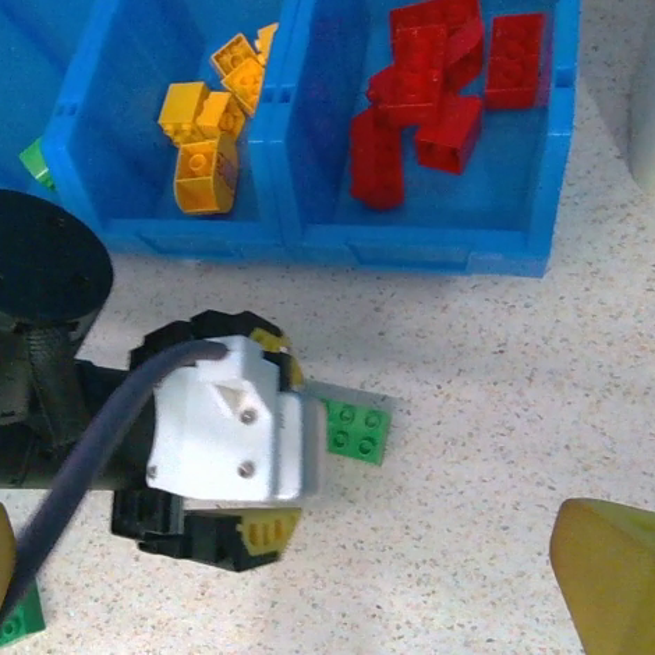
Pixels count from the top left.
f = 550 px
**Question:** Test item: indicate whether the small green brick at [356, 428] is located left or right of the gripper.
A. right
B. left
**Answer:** A. right

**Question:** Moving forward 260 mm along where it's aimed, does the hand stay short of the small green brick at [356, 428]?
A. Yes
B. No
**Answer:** B. No

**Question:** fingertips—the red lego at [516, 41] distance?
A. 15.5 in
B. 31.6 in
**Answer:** A. 15.5 in

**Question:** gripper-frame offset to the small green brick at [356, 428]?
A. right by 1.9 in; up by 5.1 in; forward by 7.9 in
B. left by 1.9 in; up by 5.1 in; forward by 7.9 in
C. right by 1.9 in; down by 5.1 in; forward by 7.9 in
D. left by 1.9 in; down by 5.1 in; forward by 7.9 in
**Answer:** C. right by 1.9 in; down by 5.1 in; forward by 7.9 in

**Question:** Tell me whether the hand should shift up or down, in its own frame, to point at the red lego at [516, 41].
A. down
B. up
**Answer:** B. up

